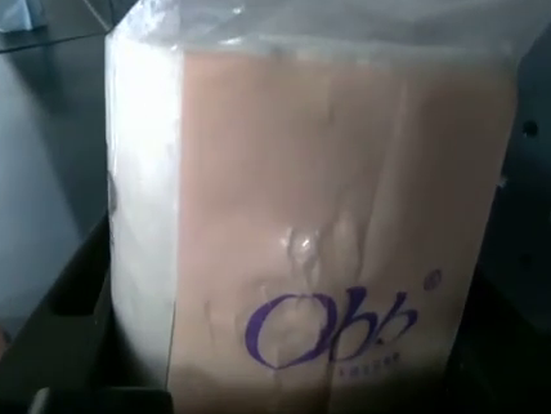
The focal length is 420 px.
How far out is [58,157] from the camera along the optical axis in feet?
1.347

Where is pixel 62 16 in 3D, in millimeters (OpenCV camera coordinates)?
(-346, -312, 653)

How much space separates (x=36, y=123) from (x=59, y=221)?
0.586 feet

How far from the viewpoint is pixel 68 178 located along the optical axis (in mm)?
388

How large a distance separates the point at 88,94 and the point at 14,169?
0.522ft

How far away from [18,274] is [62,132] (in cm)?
20.1

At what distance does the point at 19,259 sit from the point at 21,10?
0.474 metres

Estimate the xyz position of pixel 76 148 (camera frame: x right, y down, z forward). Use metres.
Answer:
(-0.208, -0.061, 0.423)

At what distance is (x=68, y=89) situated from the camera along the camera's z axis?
1.694 feet

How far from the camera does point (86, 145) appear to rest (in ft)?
1.409

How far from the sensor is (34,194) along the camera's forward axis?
1.211 ft

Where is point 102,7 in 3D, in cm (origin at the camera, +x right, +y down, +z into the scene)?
(-27.3, -31.7, 64.1)

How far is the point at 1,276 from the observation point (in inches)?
11.82

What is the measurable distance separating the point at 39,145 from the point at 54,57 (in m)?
0.226

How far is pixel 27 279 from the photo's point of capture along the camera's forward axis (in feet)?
0.985

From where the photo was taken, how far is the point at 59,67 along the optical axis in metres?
0.560

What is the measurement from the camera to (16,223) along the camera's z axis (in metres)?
0.341
